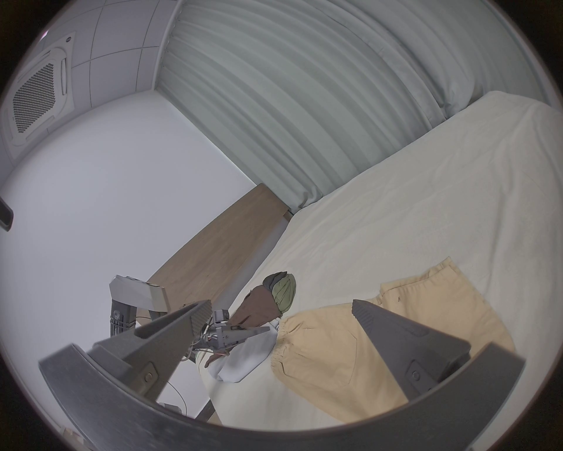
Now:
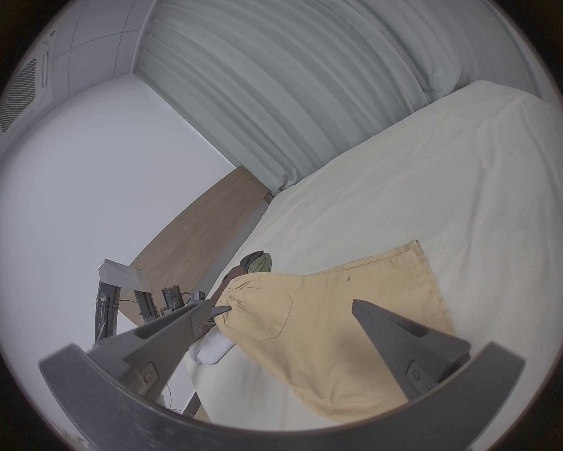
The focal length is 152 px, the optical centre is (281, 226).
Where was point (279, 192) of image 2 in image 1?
[298, 210]
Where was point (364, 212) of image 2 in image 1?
[391, 237]
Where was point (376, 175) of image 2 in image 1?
[400, 198]
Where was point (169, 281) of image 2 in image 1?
[189, 296]
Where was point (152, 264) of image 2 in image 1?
[173, 278]
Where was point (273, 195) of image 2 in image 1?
[292, 212]
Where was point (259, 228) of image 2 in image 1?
[279, 247]
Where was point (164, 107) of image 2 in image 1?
[186, 124]
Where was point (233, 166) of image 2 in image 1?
[254, 184]
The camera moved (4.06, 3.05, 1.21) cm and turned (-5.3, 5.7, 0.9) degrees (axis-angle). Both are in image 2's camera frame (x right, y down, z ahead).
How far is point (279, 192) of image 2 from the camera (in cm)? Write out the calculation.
Match in image 1: (298, 210)
Lens distortion: small
Corrected for the turn = (298, 210) rotated by (5.3, -5.7, -0.9) degrees = (283, 196)
Disparity in x = 283 - 279 = 4 px, too small to triangulate
Estimated depth: about 144.9 cm
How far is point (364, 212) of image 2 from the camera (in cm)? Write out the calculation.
Match in image 1: (391, 237)
Lens distortion: too large to triangulate
Estimated depth: about 40.0 cm
